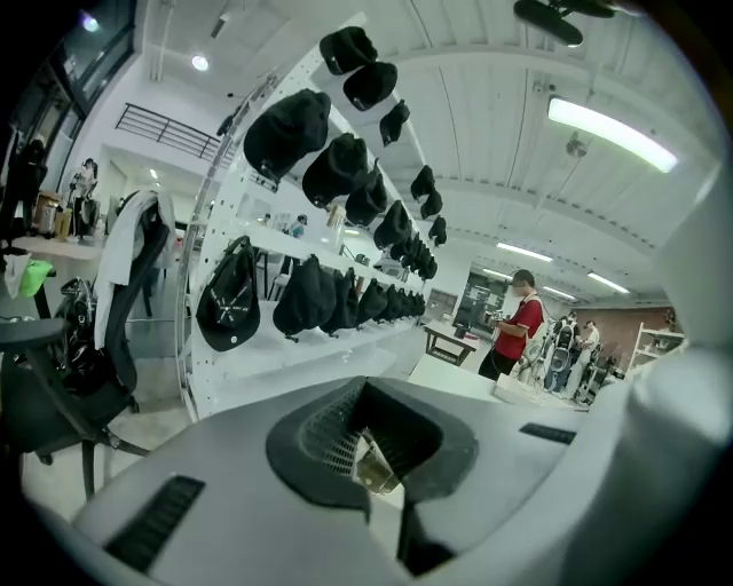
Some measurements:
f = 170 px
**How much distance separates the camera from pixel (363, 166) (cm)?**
Roughly 41.9 centimetres from the viewpoint.

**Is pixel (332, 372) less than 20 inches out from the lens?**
No.

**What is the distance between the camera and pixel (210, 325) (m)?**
Approximately 0.275 metres.

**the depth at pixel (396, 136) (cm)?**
It's 59.3 centimetres away.

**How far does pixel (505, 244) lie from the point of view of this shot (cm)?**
Estimated at 286.2 centimetres.

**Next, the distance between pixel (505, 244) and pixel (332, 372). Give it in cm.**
Roughly 381.6 centimetres in a straight line.

